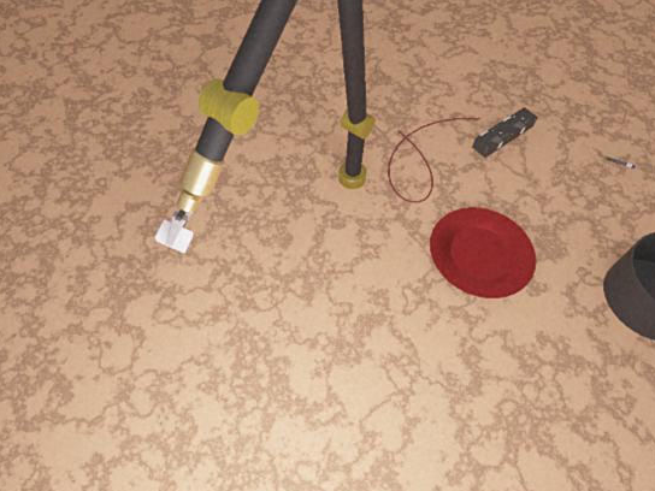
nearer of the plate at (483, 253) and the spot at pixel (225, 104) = spot at pixel (225, 104)
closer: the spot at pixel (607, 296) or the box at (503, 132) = spot at pixel (607, 296)
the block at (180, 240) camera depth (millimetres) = 675
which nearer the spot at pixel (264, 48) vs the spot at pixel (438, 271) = spot at pixel (264, 48)
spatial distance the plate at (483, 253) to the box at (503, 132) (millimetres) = 358
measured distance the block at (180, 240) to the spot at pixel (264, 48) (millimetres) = 288
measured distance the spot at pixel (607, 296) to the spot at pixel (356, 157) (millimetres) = 619
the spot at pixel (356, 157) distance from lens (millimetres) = 1081
